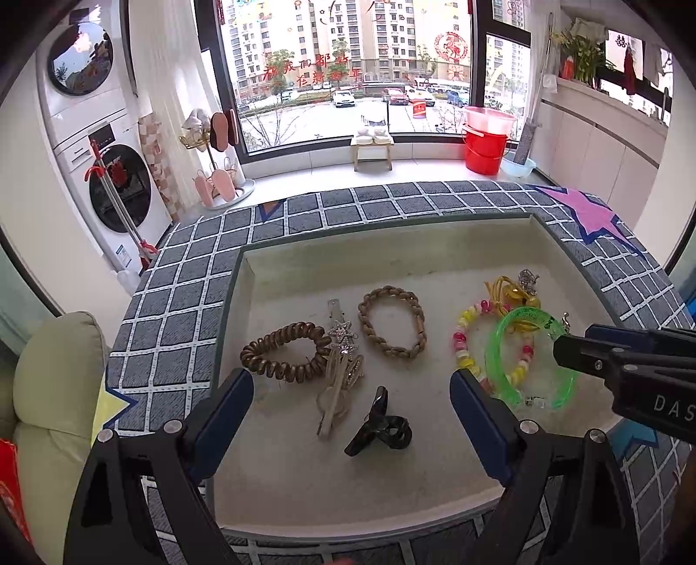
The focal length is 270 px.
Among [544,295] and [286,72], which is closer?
[544,295]

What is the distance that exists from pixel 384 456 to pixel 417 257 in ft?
0.530

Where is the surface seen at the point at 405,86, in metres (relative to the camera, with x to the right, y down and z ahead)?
(0.378, -1.455, 1.402)

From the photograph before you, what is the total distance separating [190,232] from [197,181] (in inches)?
55.85

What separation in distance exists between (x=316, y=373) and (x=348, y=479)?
0.069 metres

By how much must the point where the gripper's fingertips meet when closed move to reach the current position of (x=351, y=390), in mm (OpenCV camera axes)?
(1, 23, 29)

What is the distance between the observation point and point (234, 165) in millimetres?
1545

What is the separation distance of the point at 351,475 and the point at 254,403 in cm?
7.6

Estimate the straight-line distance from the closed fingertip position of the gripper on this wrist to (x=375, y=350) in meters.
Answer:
0.049

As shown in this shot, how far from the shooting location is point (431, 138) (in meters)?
1.634

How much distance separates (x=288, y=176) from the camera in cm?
169.3

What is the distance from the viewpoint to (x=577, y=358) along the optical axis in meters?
0.108

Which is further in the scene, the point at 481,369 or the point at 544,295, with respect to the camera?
the point at 544,295

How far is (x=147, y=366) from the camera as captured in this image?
0.180 m

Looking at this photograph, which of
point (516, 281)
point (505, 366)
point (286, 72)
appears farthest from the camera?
point (286, 72)

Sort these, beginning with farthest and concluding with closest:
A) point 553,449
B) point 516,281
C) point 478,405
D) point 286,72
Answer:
1. point 286,72
2. point 516,281
3. point 478,405
4. point 553,449

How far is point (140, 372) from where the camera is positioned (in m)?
0.176

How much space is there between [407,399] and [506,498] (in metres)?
0.113

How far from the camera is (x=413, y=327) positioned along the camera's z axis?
0.609ft

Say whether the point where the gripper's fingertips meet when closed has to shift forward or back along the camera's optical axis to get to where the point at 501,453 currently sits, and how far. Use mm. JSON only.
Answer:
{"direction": "back", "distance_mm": 72}

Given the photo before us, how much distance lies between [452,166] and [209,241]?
1844 millimetres

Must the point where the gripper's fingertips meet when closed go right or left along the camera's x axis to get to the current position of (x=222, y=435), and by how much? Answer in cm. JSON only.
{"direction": "left", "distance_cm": 4.3}

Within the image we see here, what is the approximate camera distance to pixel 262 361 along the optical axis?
0.156 meters

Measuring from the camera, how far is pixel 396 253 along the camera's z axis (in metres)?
0.226

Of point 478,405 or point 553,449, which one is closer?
point 553,449

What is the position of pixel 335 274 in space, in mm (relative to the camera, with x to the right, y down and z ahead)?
(-13, -19, 224)

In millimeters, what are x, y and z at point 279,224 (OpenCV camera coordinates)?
(-82, -85, 295)
